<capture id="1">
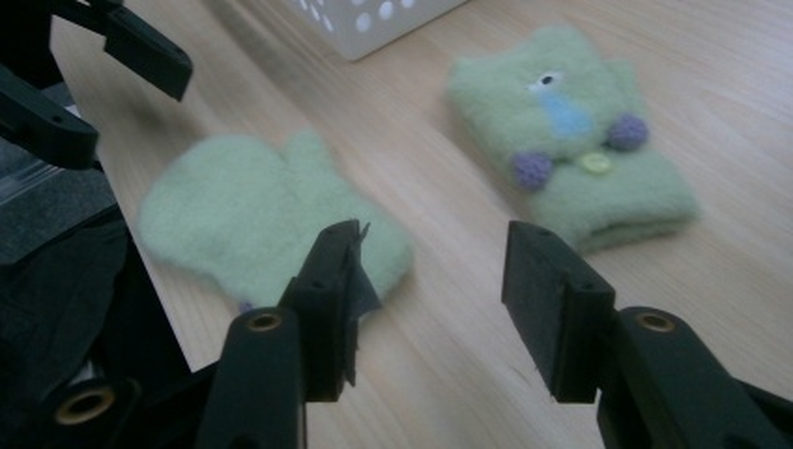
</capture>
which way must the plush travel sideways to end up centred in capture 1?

Left.

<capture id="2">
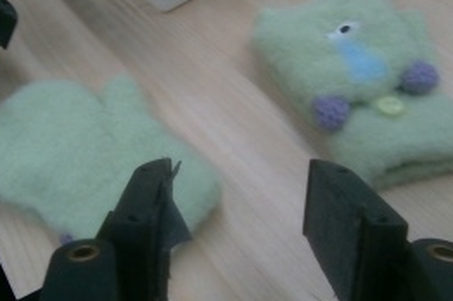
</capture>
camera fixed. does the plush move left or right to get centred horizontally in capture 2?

Left.

